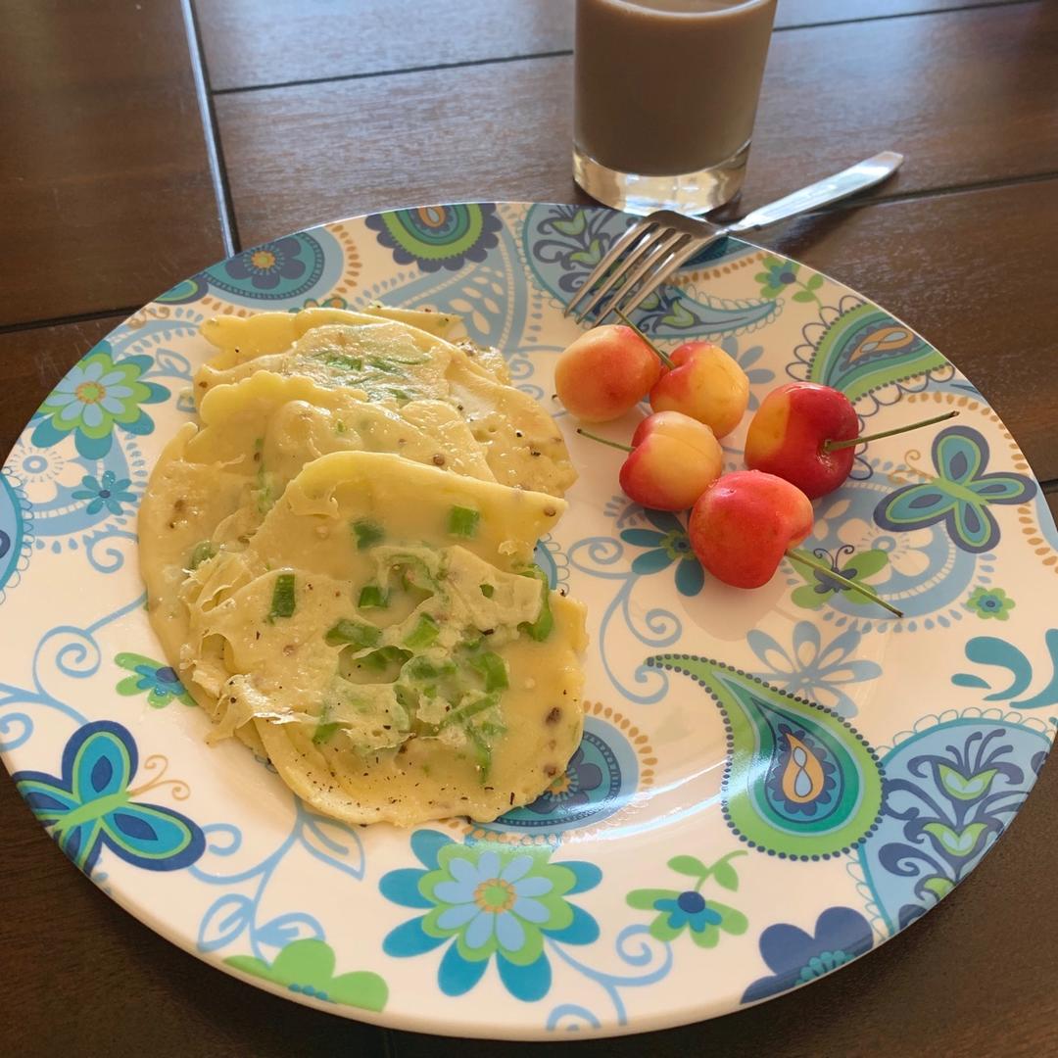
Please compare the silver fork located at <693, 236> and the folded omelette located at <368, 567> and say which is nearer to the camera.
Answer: The folded omelette.
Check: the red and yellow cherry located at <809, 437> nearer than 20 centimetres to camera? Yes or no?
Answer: No.
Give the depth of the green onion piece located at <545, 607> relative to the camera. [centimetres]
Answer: 35.4 centimetres.
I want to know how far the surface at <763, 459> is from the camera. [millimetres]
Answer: 388 millimetres.
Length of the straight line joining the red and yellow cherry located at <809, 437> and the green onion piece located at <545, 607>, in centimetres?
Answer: 8.3 centimetres.
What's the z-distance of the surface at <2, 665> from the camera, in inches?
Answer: 12.8 inches.
